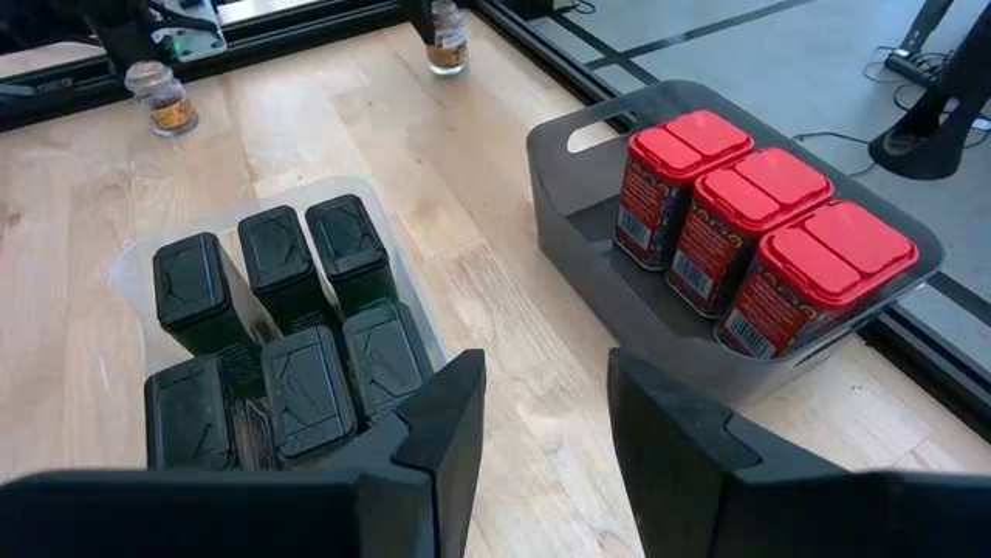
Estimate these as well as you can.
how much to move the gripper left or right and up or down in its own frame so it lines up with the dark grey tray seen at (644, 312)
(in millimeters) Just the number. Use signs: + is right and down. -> [+64, +48]
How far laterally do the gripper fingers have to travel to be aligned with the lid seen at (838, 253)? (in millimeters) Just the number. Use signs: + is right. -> +151
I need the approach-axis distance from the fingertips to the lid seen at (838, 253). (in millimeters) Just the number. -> 130
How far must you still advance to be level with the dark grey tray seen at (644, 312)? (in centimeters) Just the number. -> 13.5
